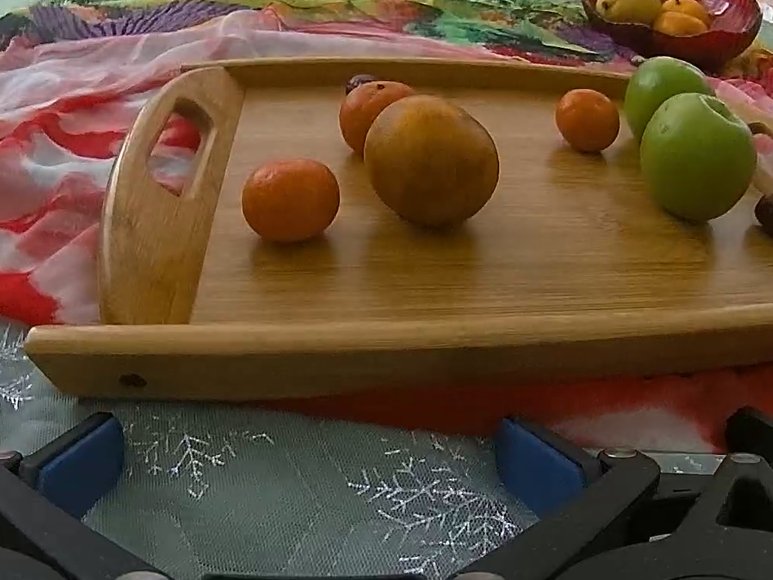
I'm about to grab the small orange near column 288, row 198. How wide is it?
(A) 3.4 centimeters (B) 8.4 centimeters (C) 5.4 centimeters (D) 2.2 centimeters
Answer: A
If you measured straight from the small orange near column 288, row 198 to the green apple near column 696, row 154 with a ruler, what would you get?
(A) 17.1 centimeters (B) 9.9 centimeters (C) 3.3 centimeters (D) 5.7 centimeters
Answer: A
